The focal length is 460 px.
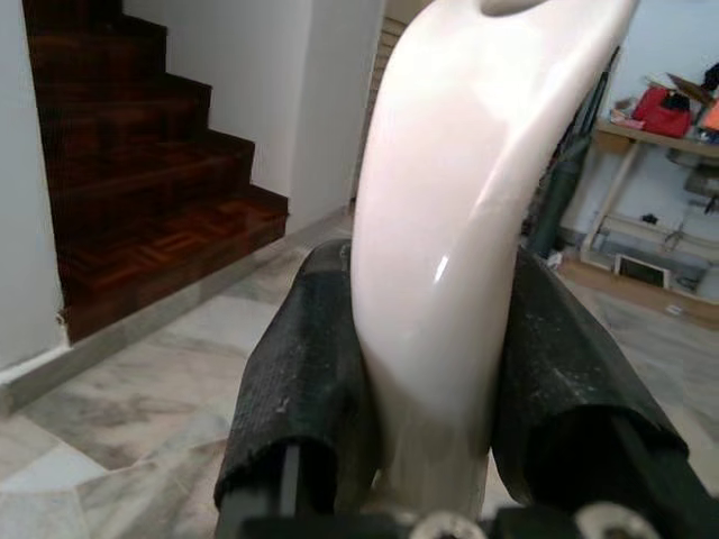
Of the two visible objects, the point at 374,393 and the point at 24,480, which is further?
the point at 24,480

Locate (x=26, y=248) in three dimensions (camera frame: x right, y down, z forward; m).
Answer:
(-0.659, -0.029, 0.894)

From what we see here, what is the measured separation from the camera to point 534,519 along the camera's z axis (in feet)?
0.234

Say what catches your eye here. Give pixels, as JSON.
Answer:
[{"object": "cream dustpan handle", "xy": [461, 225]}]

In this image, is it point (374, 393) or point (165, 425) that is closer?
point (374, 393)

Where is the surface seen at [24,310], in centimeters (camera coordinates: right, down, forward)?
(-69.1, 9.7, 93.0)

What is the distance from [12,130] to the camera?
32.58 inches

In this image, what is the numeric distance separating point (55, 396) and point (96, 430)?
14.7 centimetres

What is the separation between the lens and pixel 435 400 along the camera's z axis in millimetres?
61

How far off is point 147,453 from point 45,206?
1.792 feet

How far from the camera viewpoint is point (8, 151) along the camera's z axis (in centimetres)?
82.8

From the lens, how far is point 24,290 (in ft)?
3.002

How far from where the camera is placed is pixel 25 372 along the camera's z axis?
3.183ft

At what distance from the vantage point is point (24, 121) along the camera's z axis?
2.750 ft

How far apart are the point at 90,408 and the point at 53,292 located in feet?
0.902

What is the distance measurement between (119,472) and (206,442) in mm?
171

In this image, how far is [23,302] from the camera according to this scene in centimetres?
92.2

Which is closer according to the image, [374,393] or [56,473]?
[374,393]
